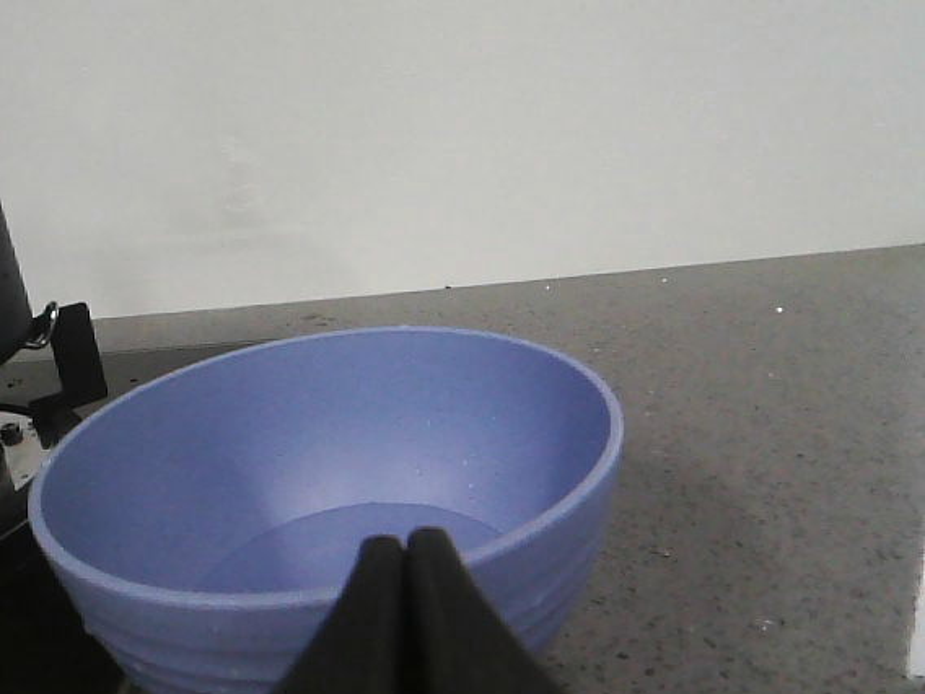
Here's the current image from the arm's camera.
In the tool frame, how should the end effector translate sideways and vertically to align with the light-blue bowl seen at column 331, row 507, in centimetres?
3 centimetres to the left, then 7 centimetres down
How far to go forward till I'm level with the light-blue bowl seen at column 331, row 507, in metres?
0.15 metres
